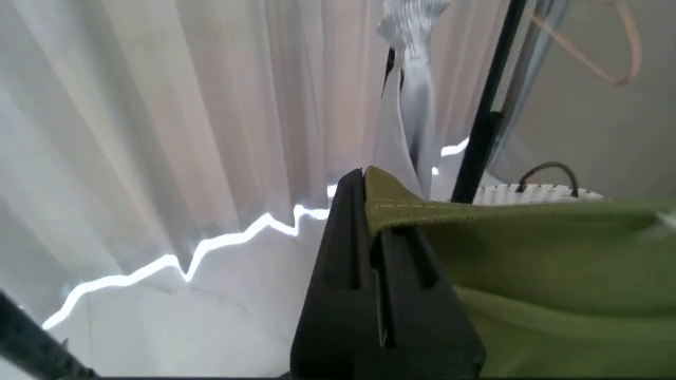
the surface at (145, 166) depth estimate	1012 mm
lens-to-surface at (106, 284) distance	1169 mm
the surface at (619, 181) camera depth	1245 mm
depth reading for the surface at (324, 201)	1408 mm
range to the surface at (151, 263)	1230 mm
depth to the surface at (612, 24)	1170 mm
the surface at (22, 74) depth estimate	768 mm
